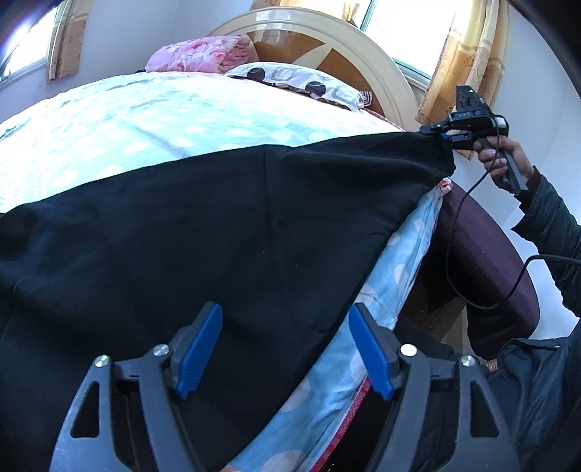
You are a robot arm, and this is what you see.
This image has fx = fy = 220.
In three-dimensional space, how far apart are the spot at pixel (x=340, y=223) and the black pants at (x=226, y=233)? Give it in meters.
0.10 metres
In three-dimensional space, how far apart are the spot at pixel (x=439, y=328) and the spot at pixel (x=128, y=226)? Give it in meters.
0.64 metres
In three-dimensional space, how far apart are the bed at (x=151, y=120) and the spot at pixel (x=443, y=228)? Give it in meters.
0.56 metres
In three-dimensional space, how far apart are the spot at pixel (x=96, y=265) and the spot at pixel (x=384, y=151)? Give it in meters.
0.35 metres
